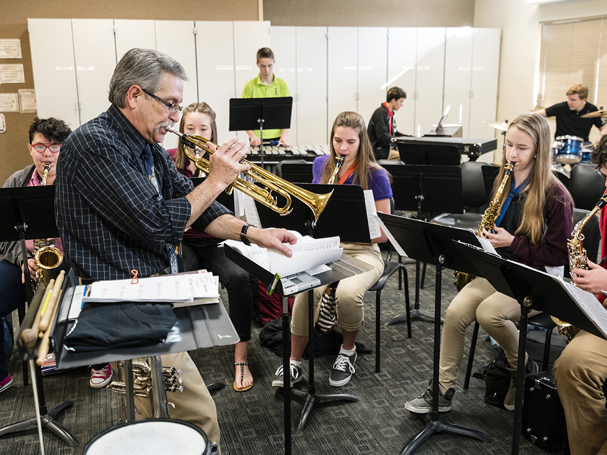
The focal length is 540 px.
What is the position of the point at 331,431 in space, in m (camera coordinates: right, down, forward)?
(0.14, 1.00, 2.66)

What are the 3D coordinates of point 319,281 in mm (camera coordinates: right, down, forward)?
(61, 207, 2073)

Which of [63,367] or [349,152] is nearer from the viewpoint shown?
[63,367]

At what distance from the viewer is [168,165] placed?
2191 mm

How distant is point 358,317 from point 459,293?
22.8 inches

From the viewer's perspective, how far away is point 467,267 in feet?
7.28

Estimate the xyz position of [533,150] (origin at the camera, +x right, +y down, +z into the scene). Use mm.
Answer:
(1185, -397, 2806)

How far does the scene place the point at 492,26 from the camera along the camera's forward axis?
31.5ft

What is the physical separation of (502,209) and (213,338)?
204cm

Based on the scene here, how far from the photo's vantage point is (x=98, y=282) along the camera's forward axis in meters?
1.64

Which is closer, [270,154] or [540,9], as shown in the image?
[270,154]

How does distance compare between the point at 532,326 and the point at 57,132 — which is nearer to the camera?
the point at 57,132

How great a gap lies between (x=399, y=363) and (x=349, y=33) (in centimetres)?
659

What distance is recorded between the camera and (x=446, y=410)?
2752 millimetres

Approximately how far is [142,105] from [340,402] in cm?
187

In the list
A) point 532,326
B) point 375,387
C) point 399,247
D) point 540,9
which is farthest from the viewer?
point 540,9

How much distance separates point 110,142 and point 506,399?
2.29 m

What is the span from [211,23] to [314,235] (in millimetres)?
5246

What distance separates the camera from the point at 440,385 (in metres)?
2.78

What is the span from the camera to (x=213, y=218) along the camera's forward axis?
229 centimetres

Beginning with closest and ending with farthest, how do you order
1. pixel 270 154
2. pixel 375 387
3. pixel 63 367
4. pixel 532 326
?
1. pixel 63 367
2. pixel 375 387
3. pixel 532 326
4. pixel 270 154

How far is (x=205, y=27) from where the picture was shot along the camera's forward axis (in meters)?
7.29

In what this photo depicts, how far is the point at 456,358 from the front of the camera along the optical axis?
8.96 ft
